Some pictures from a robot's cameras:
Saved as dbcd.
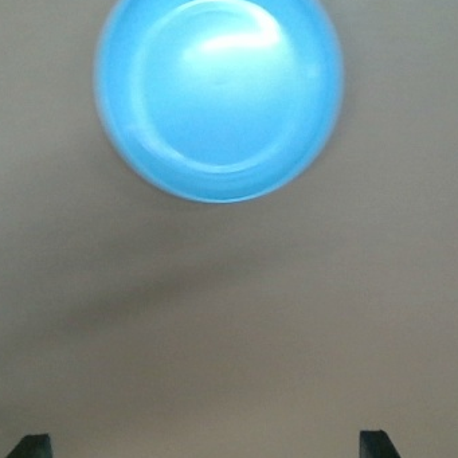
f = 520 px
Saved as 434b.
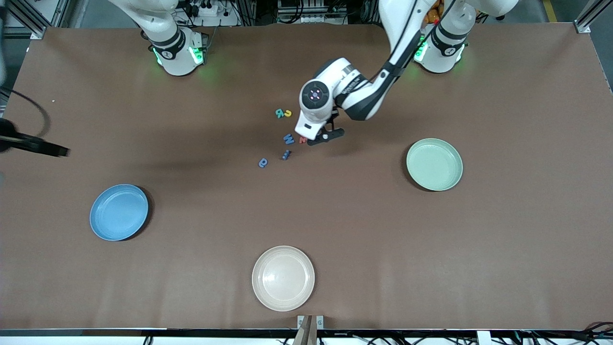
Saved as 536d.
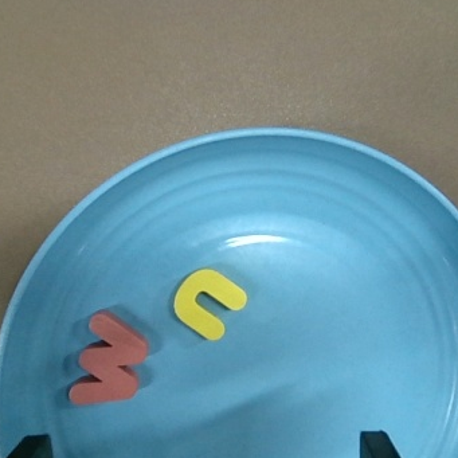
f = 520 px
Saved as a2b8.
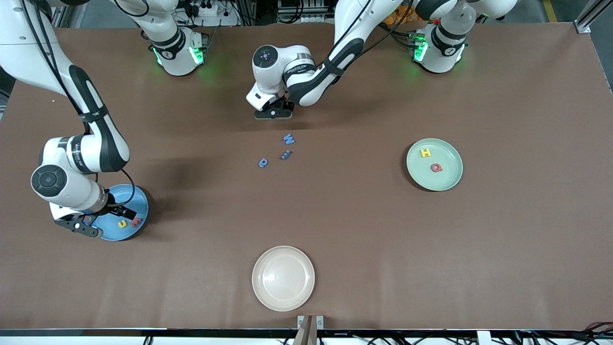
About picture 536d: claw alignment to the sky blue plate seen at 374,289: Right by 7 centimeters and up by 4 centimeters.
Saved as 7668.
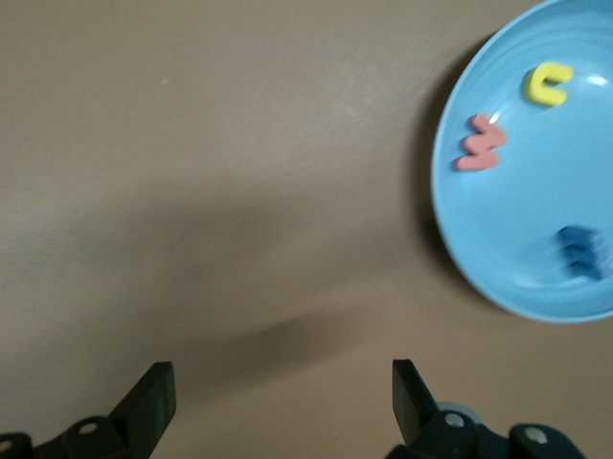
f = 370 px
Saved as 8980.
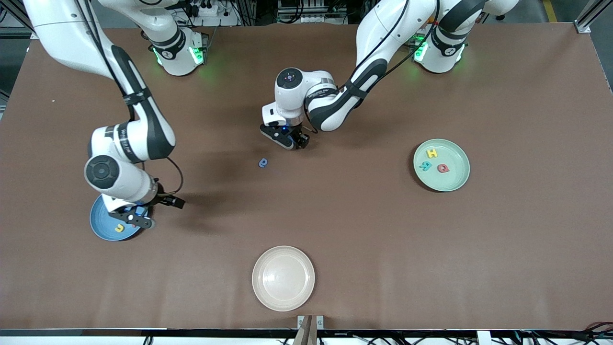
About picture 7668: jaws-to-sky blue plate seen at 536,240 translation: Right by 16 centimeters, up by 4 centimeters and forward by 9 centimeters.
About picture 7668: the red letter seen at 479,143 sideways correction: Right by 12 centimeters.
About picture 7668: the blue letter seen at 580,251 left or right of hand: Right.
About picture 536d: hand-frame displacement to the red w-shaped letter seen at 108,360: Left by 4 centimeters, up by 1 centimeter and forward by 3 centimeters.
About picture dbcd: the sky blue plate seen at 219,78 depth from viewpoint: 44 centimeters.
